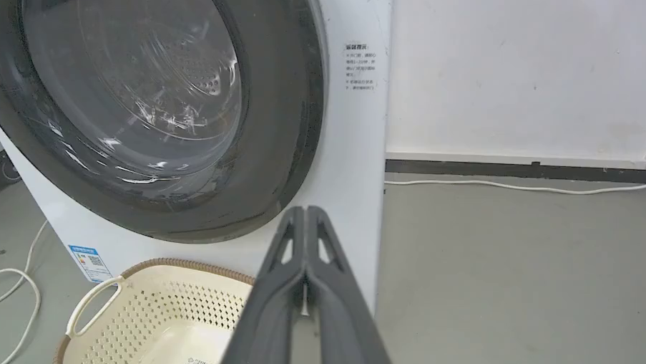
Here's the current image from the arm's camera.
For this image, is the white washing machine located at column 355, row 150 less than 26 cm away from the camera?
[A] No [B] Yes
[A] No
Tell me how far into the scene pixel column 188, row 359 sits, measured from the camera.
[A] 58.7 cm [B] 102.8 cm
[A] 58.7 cm
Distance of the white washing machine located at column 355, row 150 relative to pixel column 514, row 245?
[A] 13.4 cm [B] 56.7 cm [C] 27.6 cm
[B] 56.7 cm
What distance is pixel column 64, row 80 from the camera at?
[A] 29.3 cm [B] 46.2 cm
[B] 46.2 cm
